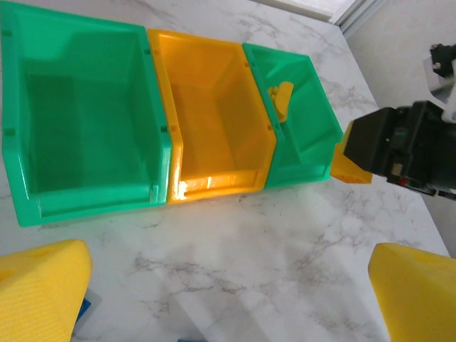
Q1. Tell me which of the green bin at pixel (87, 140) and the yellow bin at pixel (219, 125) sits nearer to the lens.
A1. the green bin

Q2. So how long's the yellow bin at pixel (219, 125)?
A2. 18.2 cm

